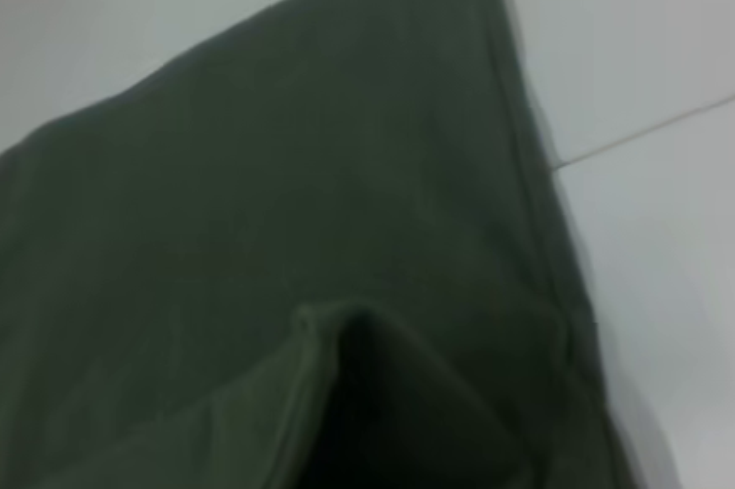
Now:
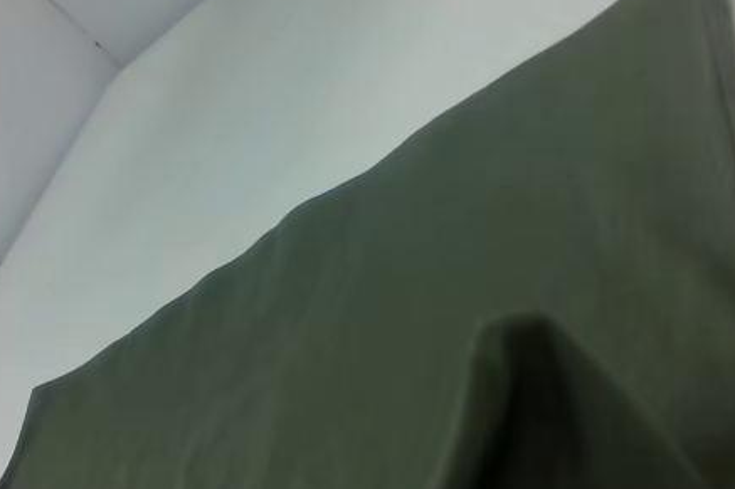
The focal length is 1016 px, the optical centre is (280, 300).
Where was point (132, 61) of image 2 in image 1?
out of view
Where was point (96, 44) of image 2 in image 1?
out of view
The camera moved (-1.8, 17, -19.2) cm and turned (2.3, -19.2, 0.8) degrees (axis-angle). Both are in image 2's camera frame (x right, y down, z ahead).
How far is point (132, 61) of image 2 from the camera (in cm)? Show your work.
In image 1: out of view, so can't triangulate
Depth ≈ 143.7 cm
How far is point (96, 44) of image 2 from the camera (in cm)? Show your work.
In image 1: out of view, so can't triangulate
Depth ≈ 143.0 cm
